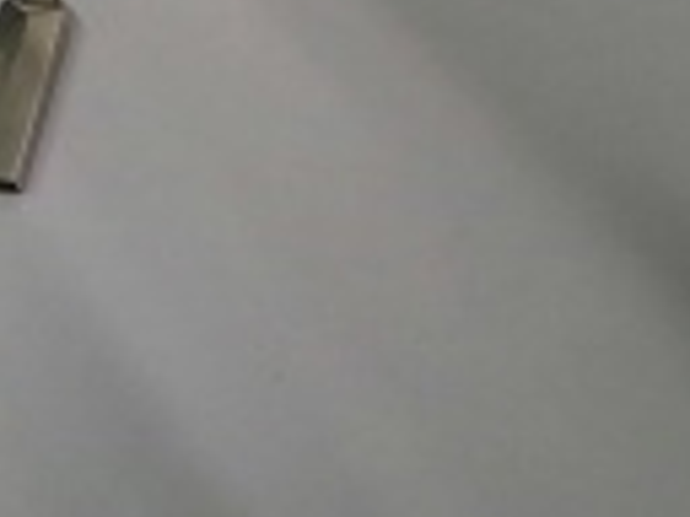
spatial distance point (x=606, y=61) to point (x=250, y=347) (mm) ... 77
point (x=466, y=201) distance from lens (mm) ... 186
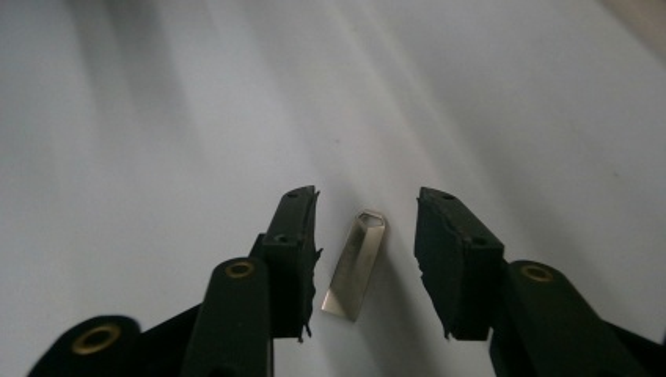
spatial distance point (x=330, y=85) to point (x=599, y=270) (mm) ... 124
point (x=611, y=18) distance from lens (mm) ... 151
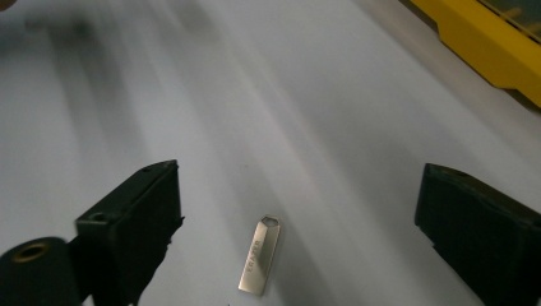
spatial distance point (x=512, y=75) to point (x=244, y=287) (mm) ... 192
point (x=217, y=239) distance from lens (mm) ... 150
